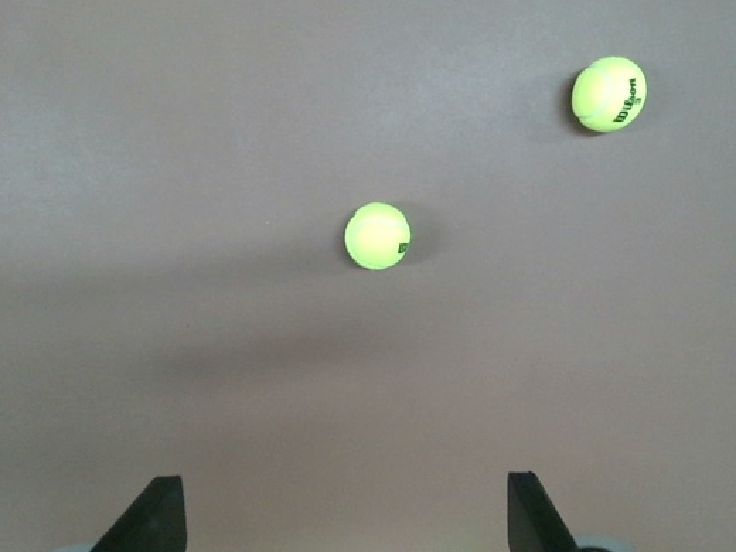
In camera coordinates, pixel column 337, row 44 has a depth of five hundred sixty-four millimetres.
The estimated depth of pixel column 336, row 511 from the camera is six hundred seventy-two millimetres.
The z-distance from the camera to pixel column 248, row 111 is five hundred eighty-one millimetres.
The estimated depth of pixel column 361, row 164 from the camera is five hundred eighty-seven millimetres.
